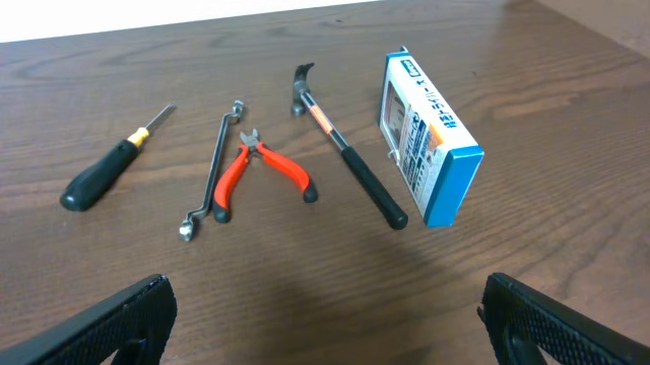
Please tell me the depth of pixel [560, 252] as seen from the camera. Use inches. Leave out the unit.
9.4
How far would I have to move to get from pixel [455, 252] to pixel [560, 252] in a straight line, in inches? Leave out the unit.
3.0
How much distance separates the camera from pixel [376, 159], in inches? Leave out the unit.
12.0
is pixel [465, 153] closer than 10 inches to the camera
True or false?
true
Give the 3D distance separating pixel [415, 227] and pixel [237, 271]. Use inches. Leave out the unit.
5.4
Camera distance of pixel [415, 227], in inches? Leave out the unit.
10.0
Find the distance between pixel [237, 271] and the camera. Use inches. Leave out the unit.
9.1
